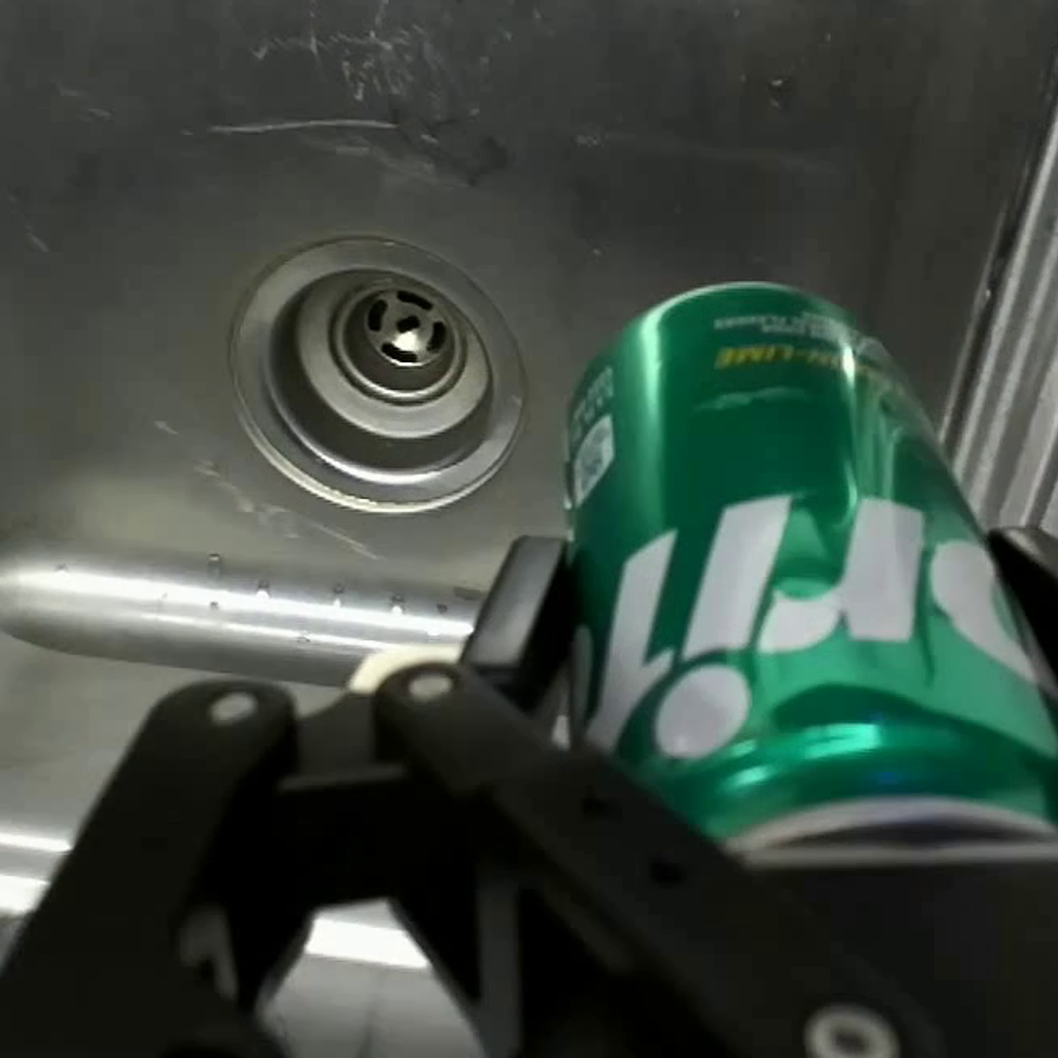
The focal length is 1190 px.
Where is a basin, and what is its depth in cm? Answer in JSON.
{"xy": [99, 223], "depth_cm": 43.1}
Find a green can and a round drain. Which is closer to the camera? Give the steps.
Green can: pixel (815, 689), depth: about 12.0 cm
Round drain: pixel (374, 345), depth: about 47.3 cm
Comparison: 12.0 < 47.3
Answer: green can
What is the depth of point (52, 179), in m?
0.42
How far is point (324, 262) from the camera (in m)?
0.44
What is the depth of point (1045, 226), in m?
0.27
